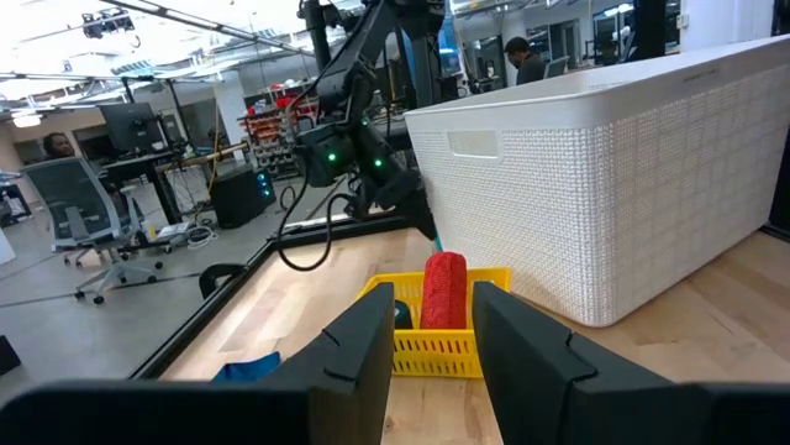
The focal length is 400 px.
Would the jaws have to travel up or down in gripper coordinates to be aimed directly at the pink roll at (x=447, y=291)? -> Down
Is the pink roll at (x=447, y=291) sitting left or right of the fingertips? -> Right
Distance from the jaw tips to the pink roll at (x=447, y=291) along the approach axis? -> 0.23 metres
